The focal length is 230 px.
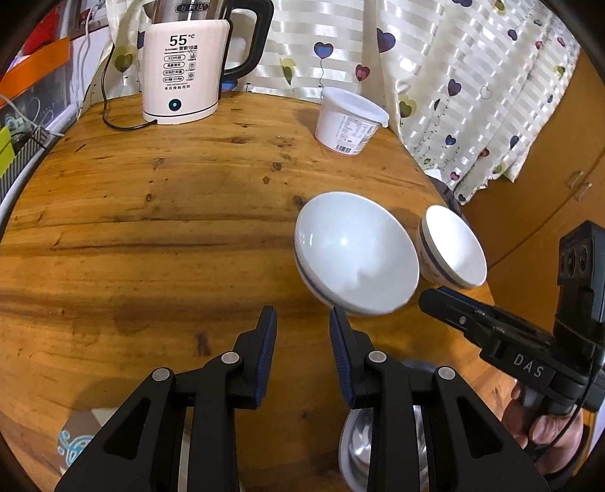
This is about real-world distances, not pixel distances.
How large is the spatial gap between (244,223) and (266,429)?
0.623 ft

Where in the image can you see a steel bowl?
(359,447)

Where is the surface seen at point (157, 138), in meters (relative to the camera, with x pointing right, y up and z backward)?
(-0.211, 0.171, -0.265)

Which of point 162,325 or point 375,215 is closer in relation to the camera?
point 162,325

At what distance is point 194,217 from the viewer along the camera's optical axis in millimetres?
216

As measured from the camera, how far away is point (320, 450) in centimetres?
13.7

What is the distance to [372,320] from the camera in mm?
214

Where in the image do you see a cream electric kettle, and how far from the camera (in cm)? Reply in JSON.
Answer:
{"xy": [182, 76], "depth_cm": 23.0}

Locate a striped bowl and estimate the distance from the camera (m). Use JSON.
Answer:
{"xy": [454, 246], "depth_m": 0.264}

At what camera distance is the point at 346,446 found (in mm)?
112

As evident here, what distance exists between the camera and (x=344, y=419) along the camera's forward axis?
0.512ft

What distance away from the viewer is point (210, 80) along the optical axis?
27.0 cm

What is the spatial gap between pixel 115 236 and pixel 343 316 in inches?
8.71

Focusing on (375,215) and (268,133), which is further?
(268,133)

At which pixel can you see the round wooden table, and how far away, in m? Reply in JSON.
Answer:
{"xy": [151, 227], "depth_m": 0.195}

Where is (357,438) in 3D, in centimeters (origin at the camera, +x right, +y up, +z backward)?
(3.9, -12.8, -12.0)

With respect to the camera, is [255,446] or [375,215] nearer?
[255,446]

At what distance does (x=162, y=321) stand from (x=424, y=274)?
273 millimetres

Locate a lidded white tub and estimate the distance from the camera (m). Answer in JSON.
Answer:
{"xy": [348, 121], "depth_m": 0.302}

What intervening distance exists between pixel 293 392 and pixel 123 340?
145 mm

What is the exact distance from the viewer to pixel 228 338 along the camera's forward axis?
0.553 feet

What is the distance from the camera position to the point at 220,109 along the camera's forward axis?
13.74 inches
